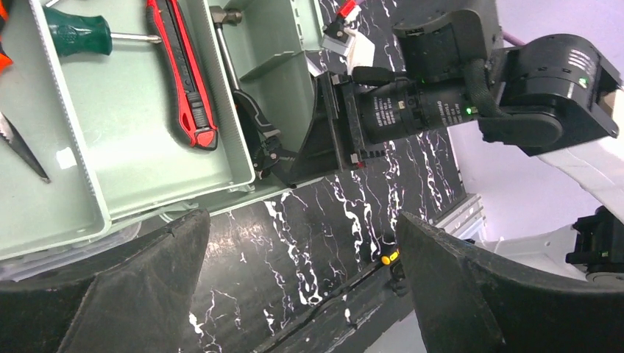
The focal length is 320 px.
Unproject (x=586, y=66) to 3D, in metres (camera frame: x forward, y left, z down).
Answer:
(0.226, -0.202, -0.081)

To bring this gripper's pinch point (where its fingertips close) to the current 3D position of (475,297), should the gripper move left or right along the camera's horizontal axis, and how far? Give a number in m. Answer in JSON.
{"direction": "right", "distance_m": 0.046}

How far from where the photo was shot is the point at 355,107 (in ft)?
0.991

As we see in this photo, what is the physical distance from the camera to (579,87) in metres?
0.217

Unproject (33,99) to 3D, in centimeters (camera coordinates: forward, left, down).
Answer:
(18.1, 15.8, -4.6)

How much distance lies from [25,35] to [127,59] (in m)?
0.092

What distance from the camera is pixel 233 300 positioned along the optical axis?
0.448m

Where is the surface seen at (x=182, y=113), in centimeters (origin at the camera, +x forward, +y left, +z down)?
(28.1, 11.0, -5.9)

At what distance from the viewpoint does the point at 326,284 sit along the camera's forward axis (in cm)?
54.4

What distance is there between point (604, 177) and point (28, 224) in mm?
412

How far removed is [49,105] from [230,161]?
14.9 centimetres

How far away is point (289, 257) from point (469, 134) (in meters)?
0.590

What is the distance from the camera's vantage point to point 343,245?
0.571 meters

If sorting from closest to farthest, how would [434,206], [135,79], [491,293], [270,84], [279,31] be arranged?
[491,293] < [135,79] < [279,31] < [270,84] < [434,206]

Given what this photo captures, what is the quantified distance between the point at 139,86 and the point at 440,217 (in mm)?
688

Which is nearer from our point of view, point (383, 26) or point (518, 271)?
point (518, 271)

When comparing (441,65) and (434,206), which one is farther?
(434,206)

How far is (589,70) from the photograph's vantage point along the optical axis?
0.226 metres

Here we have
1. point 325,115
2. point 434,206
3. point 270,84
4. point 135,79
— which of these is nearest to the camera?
point 135,79

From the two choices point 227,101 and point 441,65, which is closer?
point 441,65

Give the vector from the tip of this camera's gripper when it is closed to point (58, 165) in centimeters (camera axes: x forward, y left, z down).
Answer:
(3.9, 14.6, -2.6)

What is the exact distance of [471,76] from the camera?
0.777 feet

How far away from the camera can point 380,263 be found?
2.049 feet

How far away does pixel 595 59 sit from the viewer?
0.762ft

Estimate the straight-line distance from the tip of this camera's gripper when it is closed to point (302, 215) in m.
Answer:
0.376

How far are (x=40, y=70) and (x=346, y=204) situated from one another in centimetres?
47.3

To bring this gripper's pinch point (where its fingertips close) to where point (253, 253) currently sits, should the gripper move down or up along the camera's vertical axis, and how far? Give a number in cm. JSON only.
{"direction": "down", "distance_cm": 9.1}
